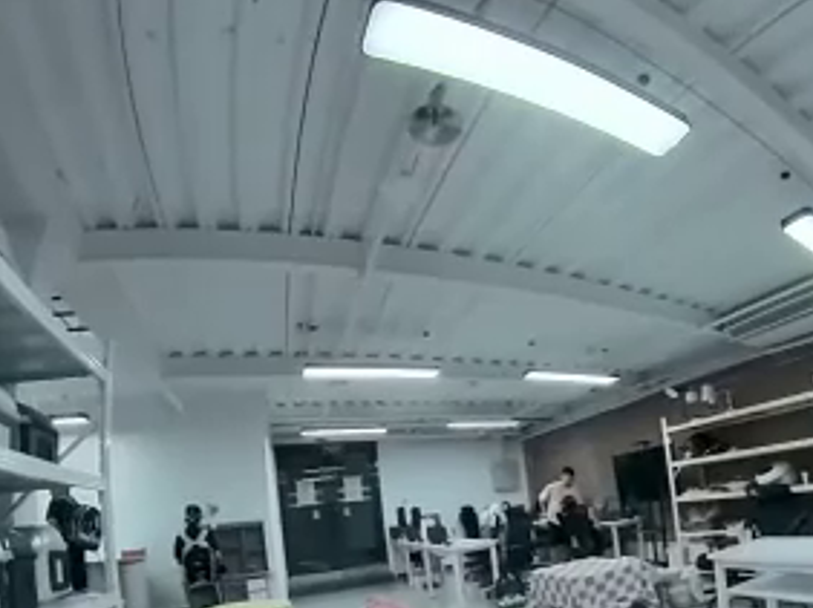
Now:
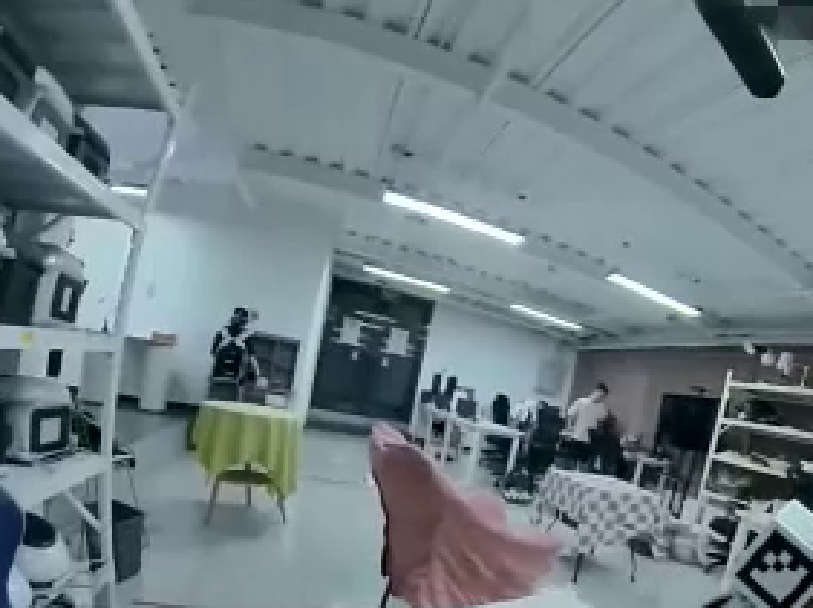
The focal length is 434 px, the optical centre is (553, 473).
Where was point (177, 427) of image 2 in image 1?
out of view
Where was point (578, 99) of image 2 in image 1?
[447, 243]
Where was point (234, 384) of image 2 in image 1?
[211, 584]
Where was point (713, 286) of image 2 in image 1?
[621, 351]
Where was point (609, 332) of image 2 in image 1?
[544, 417]
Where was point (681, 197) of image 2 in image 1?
[564, 293]
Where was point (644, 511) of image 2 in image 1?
[630, 580]
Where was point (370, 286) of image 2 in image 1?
[311, 446]
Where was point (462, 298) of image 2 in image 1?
[400, 430]
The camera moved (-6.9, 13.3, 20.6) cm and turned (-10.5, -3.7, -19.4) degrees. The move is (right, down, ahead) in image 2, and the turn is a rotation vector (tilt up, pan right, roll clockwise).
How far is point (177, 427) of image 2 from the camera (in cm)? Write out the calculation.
Same point in image 1: out of view, so can't triangulate
Estimated depth ≈ 363.0 cm
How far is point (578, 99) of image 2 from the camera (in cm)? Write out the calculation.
Same point in image 1: (447, 243)
Lens distortion: too large to triangulate
Estimated depth ≈ 208.8 cm
